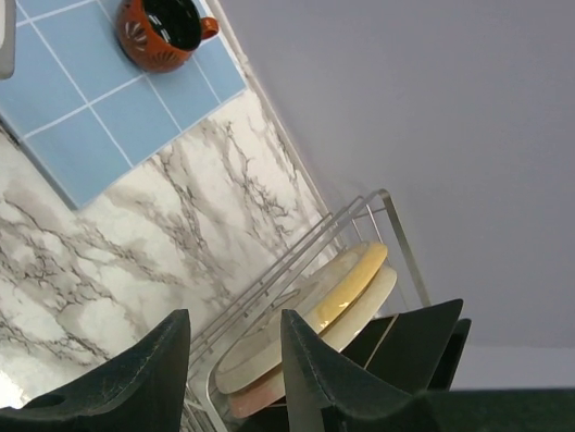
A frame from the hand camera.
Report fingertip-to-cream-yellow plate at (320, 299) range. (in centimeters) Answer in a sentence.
Distance from the claw tips to the cream-yellow plate at (320, 299) is estimated at 19.7 cm.
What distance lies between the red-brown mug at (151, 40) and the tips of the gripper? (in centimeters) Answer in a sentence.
The red-brown mug at (151, 40) lies roughly 35.9 cm from the fingertips.
